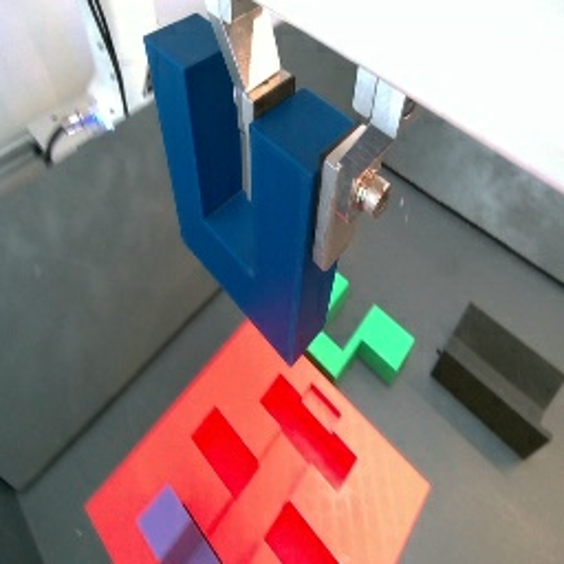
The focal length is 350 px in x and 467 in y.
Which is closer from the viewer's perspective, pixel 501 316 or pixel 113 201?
pixel 113 201

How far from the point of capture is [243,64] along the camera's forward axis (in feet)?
0.418

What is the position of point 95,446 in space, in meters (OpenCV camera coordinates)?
(-0.207, 0.140, 0.395)

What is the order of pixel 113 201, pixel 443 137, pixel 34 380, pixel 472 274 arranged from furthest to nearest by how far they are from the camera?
pixel 443 137 → pixel 472 274 → pixel 113 201 → pixel 34 380

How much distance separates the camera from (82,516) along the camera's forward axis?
0.360 meters

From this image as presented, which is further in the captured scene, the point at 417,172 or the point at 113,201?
the point at 417,172

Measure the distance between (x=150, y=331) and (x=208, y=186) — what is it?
291mm

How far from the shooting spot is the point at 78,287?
1.287 feet

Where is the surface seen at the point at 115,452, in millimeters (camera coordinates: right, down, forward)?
(-183, 144, 392)

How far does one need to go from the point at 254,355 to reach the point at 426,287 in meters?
0.277

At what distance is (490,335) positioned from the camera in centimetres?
43.7

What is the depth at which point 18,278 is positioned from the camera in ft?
1.175

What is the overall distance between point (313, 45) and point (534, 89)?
0.605 meters

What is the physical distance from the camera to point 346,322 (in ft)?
1.567

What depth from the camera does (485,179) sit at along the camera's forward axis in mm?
551

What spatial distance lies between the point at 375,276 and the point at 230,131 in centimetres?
37.7

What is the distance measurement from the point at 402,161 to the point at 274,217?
1.783 ft

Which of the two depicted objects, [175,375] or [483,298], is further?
[483,298]

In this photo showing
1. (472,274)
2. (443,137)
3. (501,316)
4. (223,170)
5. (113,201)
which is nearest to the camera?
(223,170)

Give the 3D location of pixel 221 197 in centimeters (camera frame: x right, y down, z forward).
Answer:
(-3.2, -3.9, 20.4)

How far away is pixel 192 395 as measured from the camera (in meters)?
0.367

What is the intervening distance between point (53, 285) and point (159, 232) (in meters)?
0.128

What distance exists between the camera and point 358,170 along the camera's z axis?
11.4 centimetres
